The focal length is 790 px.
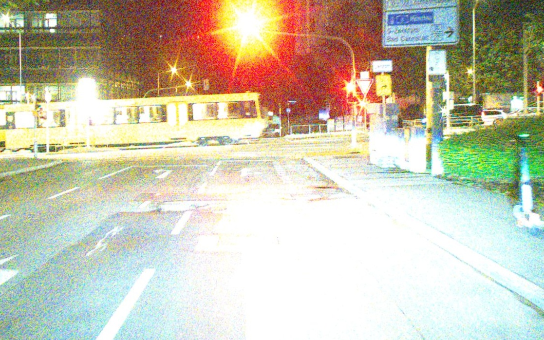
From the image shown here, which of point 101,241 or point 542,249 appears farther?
point 101,241

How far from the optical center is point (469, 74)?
78.3 metres

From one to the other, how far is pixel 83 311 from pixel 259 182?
14.2m

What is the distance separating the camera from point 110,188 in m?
19.4

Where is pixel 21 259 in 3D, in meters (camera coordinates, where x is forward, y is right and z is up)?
(9.21, -2.89, -0.98)

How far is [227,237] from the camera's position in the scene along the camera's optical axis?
10.7 meters

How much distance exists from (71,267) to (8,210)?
664 cm

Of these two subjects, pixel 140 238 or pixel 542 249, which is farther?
pixel 140 238

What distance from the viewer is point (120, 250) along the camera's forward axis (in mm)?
9789

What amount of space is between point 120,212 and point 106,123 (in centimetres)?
4279

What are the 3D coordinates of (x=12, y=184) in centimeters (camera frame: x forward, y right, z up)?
(2114, -692, -36)

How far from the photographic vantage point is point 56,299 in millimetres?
6999

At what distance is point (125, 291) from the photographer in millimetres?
7330

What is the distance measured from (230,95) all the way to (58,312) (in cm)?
4866

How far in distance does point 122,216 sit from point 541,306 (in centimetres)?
835

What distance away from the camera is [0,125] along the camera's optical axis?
5833cm

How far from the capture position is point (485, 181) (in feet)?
54.6

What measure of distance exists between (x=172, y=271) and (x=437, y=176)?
1205cm

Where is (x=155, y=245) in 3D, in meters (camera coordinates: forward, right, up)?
(9.98, -1.46, -0.90)

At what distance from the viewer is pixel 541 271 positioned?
7.80 meters

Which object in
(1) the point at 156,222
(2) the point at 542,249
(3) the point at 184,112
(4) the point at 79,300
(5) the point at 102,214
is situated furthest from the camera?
(3) the point at 184,112

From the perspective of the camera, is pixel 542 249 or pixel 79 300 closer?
pixel 79 300

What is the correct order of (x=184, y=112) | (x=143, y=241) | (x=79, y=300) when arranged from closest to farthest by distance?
(x=79, y=300)
(x=143, y=241)
(x=184, y=112)
